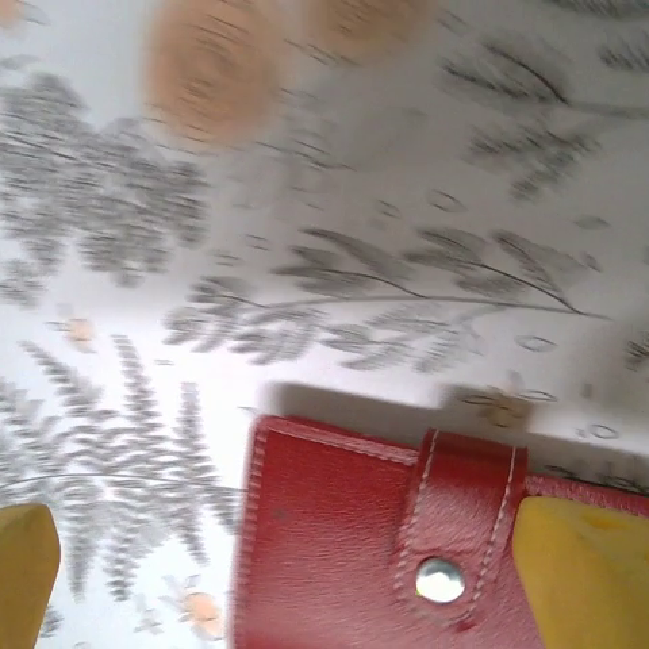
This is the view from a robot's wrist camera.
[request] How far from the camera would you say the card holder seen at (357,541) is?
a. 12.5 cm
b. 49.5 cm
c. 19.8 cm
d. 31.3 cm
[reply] a
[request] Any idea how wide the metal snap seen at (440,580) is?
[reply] 1.0 cm
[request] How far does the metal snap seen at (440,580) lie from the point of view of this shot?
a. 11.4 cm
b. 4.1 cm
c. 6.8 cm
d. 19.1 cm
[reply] a
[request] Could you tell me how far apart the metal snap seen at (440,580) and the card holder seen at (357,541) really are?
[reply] 2.0 cm
